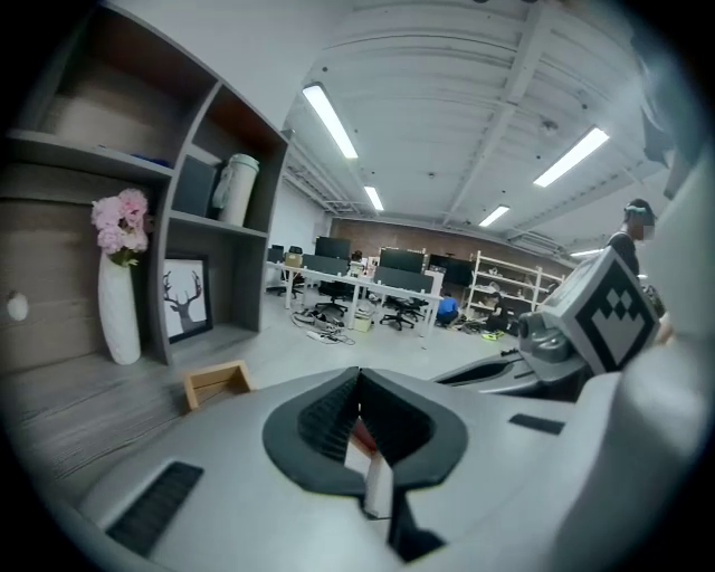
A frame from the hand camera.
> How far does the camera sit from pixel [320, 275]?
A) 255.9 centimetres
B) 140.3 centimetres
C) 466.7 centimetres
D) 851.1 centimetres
A)
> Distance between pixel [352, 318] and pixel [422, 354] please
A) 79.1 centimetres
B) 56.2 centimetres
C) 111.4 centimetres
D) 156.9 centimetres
C)
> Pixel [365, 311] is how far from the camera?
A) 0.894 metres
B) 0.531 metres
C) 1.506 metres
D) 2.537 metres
D)
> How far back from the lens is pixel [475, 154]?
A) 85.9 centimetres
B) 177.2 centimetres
B)
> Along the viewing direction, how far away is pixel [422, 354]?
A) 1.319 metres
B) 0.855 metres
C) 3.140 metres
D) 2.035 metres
D)
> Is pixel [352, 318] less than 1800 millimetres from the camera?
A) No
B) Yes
A)
